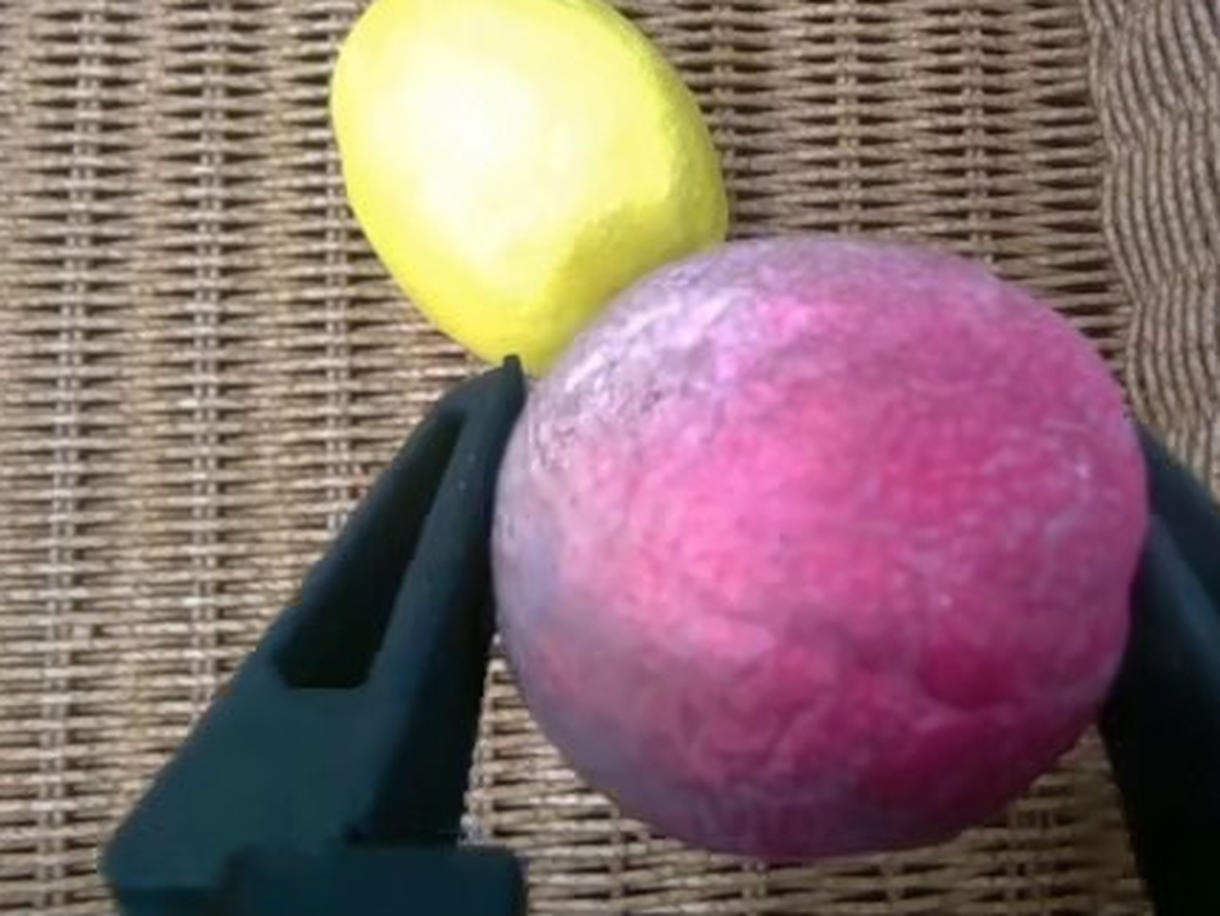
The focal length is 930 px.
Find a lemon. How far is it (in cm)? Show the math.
Position in the image: (518, 123)
Edges: (374, 245), (650, 44)
Span in the image = √((650 − 374)² + (245 − 44)²) = 341 px
Physical span ≈ 5.9 cm
Depth = focal length × physical span / span in the image = 930 × 5.9 / 341 = 16.1 cm
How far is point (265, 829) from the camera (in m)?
0.064
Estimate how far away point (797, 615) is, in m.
0.075
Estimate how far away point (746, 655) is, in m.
0.075
